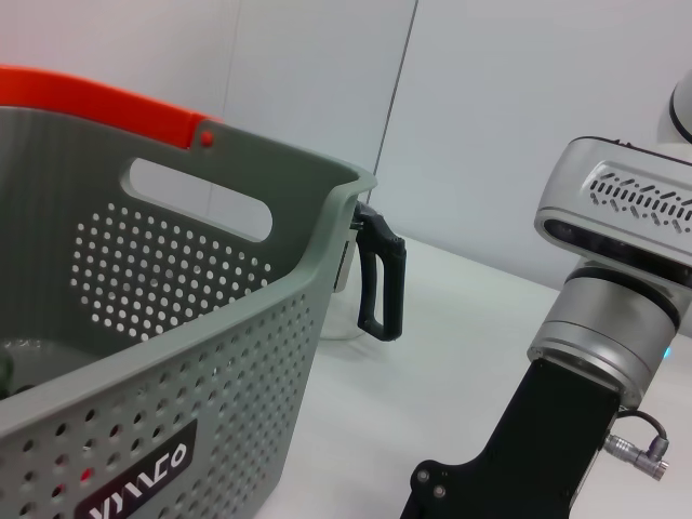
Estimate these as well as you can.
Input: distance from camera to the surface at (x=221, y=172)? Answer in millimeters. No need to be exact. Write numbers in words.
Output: four hundred millimetres
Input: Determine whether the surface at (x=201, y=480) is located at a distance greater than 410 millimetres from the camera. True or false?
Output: false
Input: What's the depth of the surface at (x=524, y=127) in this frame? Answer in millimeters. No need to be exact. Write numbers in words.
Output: eight hundred eighty-five millimetres
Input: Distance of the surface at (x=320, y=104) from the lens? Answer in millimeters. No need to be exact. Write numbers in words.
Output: seven hundred ninety-six millimetres
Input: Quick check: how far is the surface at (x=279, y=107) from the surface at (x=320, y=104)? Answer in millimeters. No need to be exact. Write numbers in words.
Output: eighty-eight millimetres
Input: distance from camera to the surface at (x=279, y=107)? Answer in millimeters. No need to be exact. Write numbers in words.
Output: seven hundred twenty-two millimetres
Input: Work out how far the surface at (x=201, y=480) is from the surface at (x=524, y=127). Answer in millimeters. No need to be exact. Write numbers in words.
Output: seven hundred forty-one millimetres
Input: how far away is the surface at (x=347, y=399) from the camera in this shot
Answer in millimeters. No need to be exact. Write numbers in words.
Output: five hundred four millimetres
